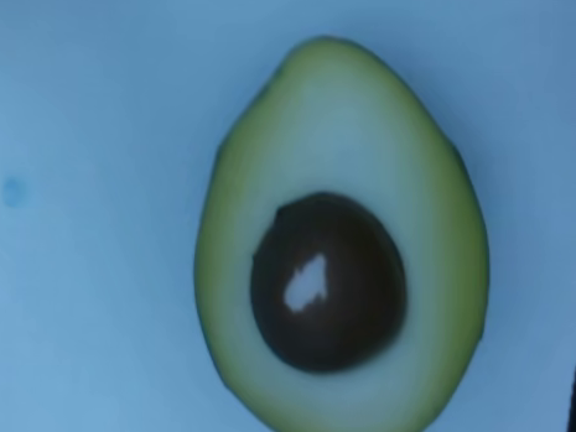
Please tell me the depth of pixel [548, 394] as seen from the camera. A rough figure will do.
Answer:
22 cm
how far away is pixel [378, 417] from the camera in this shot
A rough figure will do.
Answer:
17 cm
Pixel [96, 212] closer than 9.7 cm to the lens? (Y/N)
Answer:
N
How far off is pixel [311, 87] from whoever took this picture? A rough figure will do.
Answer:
16 cm
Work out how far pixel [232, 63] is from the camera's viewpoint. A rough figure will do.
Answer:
19 cm
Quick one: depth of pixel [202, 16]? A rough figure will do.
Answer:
19 cm
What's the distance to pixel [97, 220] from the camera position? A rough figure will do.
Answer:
20 cm
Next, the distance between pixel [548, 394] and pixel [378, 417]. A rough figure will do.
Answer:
7 cm
